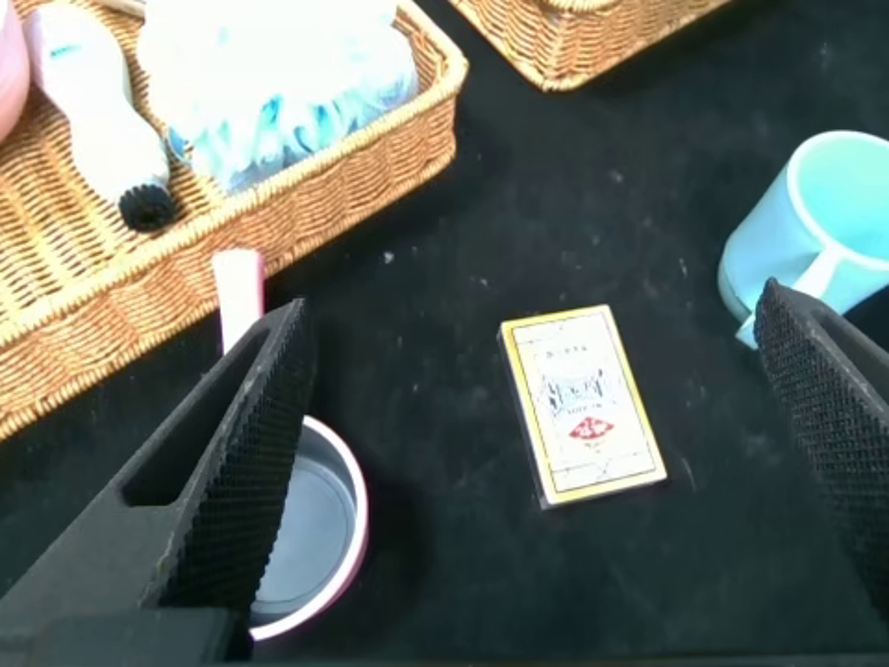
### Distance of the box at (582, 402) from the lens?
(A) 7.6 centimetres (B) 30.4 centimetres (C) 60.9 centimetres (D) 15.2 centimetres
B

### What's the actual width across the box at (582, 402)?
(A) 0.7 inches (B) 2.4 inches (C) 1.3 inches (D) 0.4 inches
B

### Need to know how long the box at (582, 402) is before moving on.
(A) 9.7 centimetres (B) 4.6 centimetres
A

